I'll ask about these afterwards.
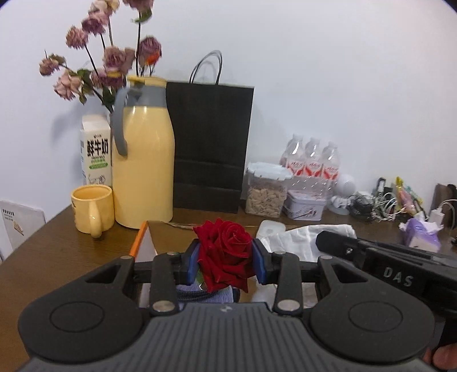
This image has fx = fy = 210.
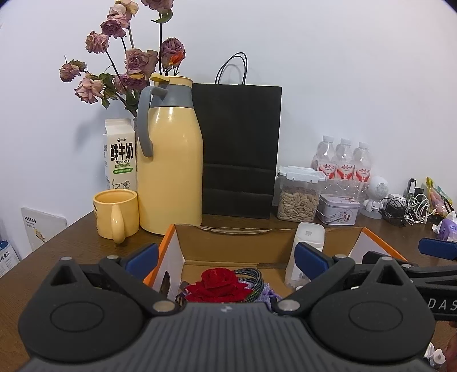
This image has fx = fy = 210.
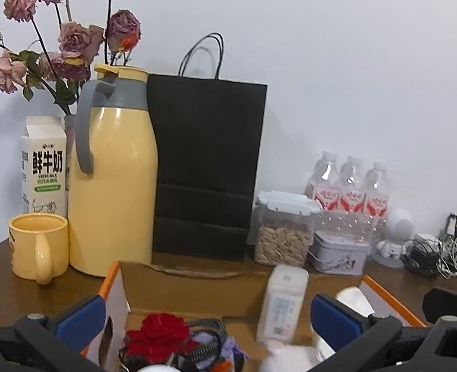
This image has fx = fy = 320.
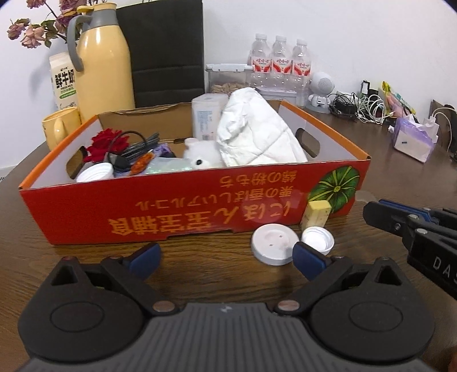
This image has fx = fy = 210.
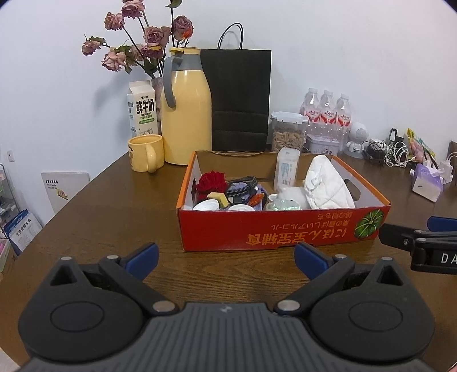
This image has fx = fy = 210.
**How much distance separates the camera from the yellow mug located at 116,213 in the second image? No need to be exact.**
33 centimeters

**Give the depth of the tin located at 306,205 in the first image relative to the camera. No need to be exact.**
56 centimeters

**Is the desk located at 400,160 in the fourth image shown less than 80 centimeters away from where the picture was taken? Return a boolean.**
True

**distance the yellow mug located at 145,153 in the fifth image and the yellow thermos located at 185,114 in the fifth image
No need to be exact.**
14 centimeters

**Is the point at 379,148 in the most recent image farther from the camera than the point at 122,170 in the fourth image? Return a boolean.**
True

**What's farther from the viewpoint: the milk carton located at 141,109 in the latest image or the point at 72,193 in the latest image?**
The point at 72,193 in the latest image

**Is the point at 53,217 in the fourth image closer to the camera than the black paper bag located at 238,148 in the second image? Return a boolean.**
True

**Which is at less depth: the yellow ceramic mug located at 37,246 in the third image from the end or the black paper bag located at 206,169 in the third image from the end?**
The yellow ceramic mug

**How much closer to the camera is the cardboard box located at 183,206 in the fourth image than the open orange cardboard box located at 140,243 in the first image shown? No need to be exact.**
11 centimeters

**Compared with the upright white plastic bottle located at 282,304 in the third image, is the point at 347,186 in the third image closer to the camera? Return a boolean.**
False

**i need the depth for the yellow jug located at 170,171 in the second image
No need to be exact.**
38 centimeters

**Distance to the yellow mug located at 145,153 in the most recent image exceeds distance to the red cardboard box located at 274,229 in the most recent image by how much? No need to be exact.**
22 centimeters

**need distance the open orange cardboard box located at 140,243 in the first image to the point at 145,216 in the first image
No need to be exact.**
16 centimeters

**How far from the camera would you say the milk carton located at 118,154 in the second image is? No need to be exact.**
46 centimeters

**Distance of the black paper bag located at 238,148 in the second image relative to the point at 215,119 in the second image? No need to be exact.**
9 centimeters

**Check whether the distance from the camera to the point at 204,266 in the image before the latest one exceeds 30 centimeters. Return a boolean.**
False

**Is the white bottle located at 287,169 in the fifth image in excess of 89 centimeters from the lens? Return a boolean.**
False

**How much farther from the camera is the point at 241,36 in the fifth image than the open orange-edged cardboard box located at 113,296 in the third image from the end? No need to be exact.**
26 centimeters

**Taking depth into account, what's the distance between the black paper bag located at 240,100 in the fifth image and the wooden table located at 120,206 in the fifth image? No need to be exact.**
45 centimeters

